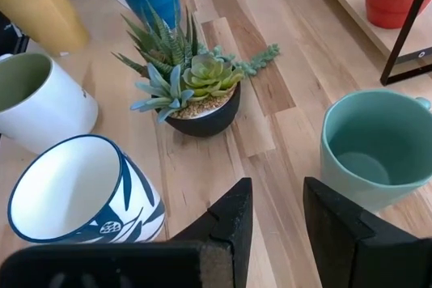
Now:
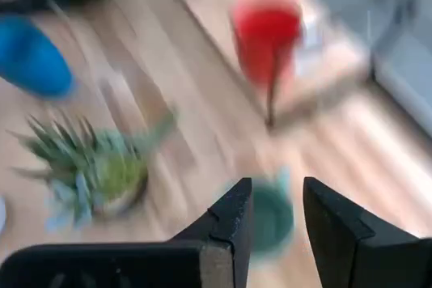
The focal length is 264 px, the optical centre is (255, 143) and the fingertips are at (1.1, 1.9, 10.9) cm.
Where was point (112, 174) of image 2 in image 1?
[207, 76]
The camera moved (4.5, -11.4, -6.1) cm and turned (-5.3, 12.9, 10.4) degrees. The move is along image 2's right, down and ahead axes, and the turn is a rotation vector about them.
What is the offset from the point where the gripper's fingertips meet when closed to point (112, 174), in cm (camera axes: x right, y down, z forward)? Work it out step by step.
In image 1: (207, 76)
Lens distortion: small
With the camera's turn undone = (207, 76) rotated by (5.3, -12.9, -10.4) degrees = (124, 60)
Disparity in y = 60 - 174 = -114 px
Pixels from centre = 60 - 143 = -83 px
Depth = (focal length * move down - pixels from centre * move ahead) / disparity = (264 * (-11.4) - (-83) * (-6.1)) / (-114) = (-3009.6 - 506.3) / (-114) = -3515.9 / (-114) = 30.8 cm
Right of the camera ~ -16.9 cm
Down from the camera ~ 3.6 cm
Offset = (right, down, depth) - fingertips = (-16.9, 3.6, 30.8) - (1.1, 1.9, 10.9) = (-18.0, 1.7, 19.9) cm
Between the fingers? no
